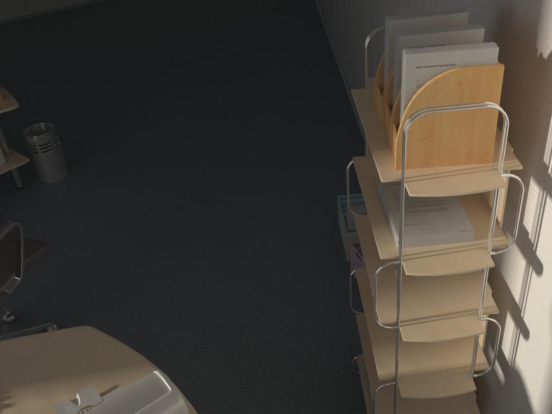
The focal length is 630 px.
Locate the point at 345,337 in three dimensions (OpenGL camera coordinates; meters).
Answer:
(0.33, -0.63, -2.98)

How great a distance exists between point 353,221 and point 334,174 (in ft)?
2.93

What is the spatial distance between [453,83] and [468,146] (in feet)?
0.58

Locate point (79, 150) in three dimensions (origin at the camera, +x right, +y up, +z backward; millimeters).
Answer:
(-1494, 430, -4806)

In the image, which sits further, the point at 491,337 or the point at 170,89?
the point at 170,89

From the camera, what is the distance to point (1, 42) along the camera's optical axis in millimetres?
7106

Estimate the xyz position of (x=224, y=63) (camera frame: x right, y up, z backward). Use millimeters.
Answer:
(-489, 1371, -6022)

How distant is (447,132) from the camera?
5.02ft

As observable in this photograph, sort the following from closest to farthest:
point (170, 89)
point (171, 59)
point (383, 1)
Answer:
point (383, 1), point (170, 89), point (171, 59)

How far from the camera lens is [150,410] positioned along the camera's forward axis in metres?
1.65

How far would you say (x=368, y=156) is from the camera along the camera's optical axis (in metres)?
2.14

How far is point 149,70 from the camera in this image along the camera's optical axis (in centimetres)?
604

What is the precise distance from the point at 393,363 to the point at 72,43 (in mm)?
5957

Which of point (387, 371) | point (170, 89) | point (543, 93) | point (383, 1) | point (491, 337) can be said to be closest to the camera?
point (543, 93)

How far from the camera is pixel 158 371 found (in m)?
1.75

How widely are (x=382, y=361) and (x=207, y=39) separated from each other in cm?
523

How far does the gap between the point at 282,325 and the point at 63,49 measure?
488cm

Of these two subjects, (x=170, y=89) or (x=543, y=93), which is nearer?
(x=543, y=93)

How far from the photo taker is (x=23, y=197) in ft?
14.2

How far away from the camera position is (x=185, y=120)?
507 cm

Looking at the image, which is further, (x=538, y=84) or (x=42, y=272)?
(x=42, y=272)

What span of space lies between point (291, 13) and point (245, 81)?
6.11ft

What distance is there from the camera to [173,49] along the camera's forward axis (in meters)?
6.46
